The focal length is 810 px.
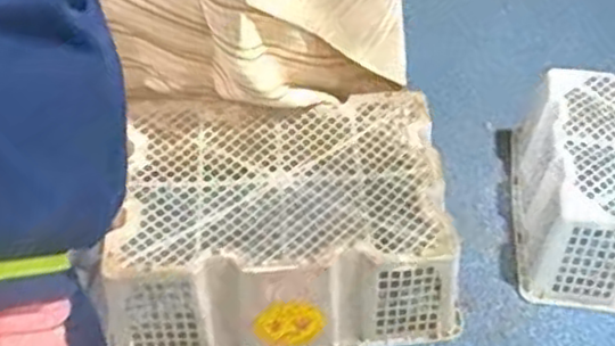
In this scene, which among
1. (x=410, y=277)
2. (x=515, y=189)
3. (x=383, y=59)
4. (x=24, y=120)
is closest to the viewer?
(x=24, y=120)

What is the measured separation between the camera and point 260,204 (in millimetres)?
1037

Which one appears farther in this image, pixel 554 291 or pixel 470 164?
pixel 470 164

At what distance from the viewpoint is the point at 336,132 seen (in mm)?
1114

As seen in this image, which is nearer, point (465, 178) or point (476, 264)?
point (476, 264)

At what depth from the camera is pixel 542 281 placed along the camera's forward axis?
1.097 meters

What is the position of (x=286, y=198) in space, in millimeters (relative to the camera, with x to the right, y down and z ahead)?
(-26, 33, 1040)

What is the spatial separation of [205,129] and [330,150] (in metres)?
0.172

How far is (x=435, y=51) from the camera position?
1.481 m

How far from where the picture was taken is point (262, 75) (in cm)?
111.3

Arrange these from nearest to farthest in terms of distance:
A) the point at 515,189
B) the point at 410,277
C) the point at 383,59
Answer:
1. the point at 410,277
2. the point at 383,59
3. the point at 515,189

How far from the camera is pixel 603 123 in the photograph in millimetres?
1117

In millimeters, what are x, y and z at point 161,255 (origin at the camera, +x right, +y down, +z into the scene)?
(-173, 99, 973)

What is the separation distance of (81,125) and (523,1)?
1442mm

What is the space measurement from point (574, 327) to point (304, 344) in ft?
1.209

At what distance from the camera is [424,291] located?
1.007 m

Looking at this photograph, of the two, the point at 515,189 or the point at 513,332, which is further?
the point at 515,189

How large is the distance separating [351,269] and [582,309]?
1.155 feet

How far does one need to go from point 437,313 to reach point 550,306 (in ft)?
0.571

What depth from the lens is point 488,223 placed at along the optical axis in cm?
120.8

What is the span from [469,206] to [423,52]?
1.174 feet

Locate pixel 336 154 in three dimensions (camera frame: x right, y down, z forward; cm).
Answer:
(4.0, -2.5, 109.0)

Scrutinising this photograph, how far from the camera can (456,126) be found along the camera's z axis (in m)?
1.335
